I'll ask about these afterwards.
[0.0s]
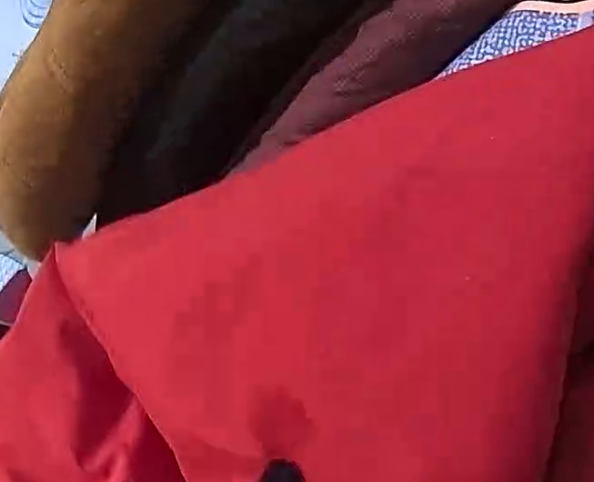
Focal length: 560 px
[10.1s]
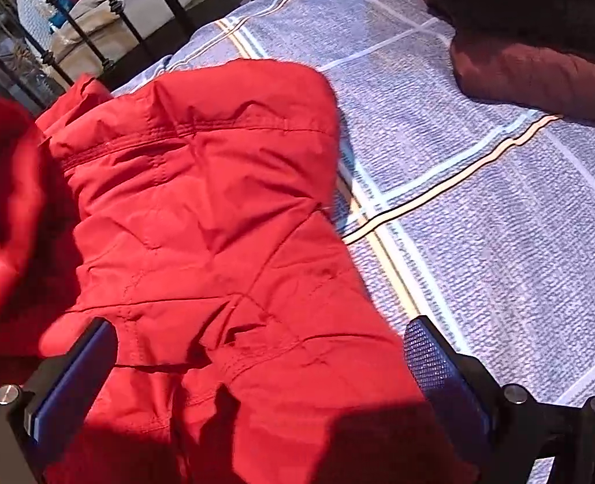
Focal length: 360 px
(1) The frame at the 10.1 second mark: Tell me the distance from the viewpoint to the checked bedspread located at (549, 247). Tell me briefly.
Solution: Looks like 6.7 inches.
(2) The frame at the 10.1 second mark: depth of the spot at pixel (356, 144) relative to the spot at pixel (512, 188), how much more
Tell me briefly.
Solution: Roughly 2.0 inches.
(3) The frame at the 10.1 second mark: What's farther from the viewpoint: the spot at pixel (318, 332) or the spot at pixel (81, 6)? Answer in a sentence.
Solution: The spot at pixel (81, 6) sits farther back.
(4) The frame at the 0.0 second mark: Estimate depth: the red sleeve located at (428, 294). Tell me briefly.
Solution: 3.6 inches, roughly.
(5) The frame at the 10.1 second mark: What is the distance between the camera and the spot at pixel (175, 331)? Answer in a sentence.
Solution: The depth is 6.6 inches.
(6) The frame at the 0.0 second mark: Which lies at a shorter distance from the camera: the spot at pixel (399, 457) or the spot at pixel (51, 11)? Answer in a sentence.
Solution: The spot at pixel (399, 457) is closest.
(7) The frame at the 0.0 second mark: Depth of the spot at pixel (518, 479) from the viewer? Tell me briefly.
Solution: 3.0 inches from the camera.
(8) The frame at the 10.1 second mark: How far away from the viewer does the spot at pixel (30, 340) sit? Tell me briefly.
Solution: Estimated at 7.0 inches.
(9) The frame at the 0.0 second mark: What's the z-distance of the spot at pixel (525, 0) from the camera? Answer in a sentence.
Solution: That's 7.7 inches.
